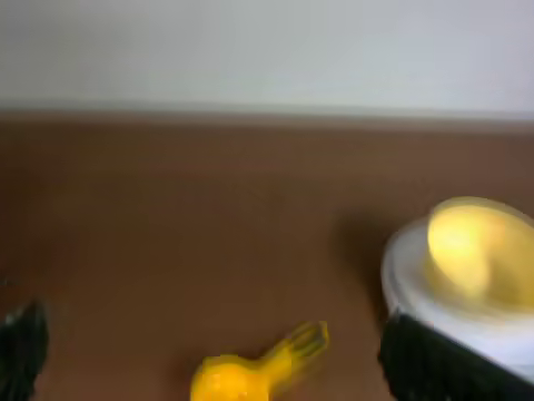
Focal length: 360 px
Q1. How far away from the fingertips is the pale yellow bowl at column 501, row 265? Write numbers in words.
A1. Forty centimetres.

